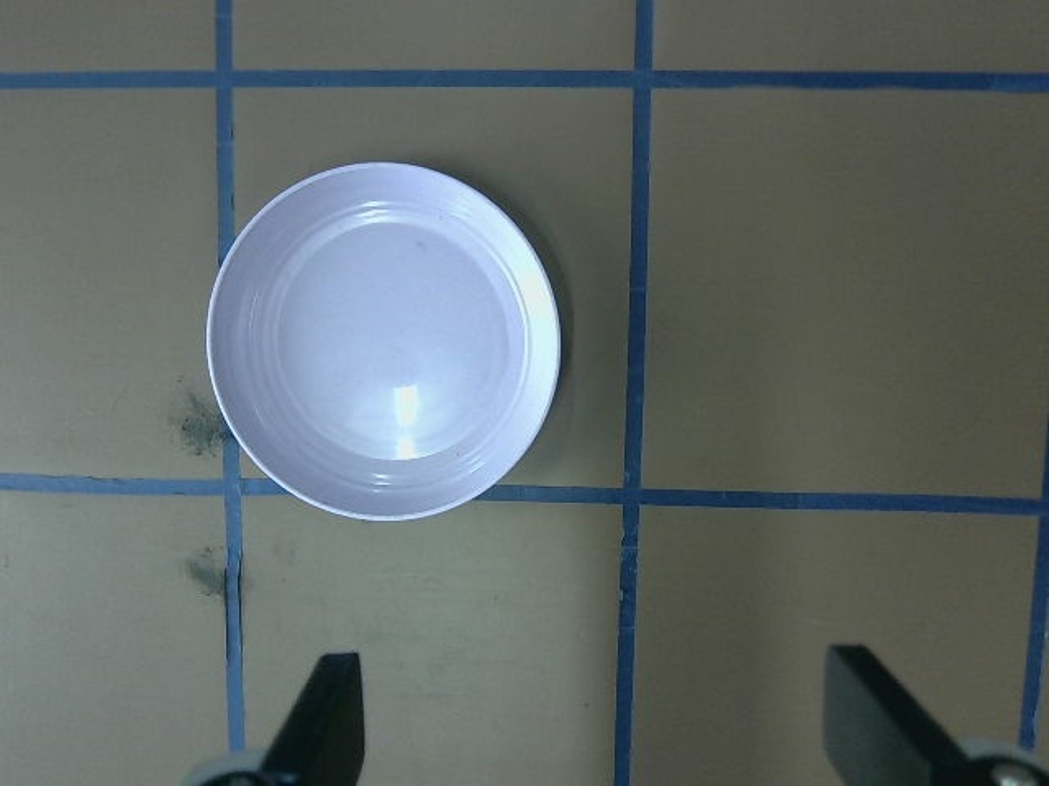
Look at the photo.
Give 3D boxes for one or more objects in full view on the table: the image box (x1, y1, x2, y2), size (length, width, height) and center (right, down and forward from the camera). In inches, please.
white plate: [207, 162, 559, 519], [7.7, 7.6, 0.9], [-3.2, -1.1, 17.3] in

